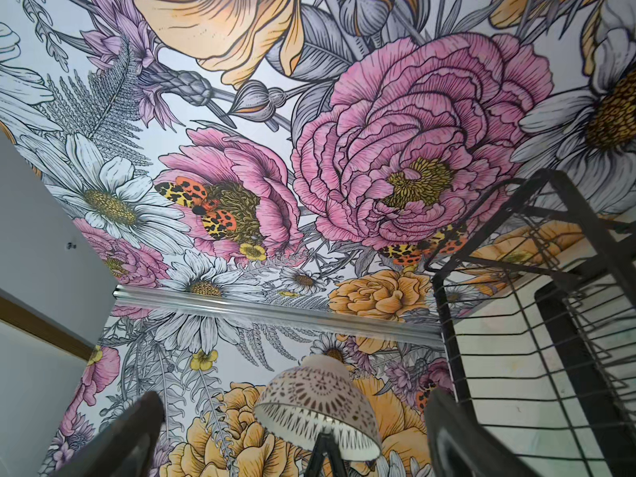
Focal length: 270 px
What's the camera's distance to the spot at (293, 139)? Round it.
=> approximately 37 cm
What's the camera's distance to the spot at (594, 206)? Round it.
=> approximately 44 cm
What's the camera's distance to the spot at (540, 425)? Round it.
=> approximately 49 cm
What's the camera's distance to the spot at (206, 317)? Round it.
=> approximately 73 cm
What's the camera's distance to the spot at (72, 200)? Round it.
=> approximately 47 cm
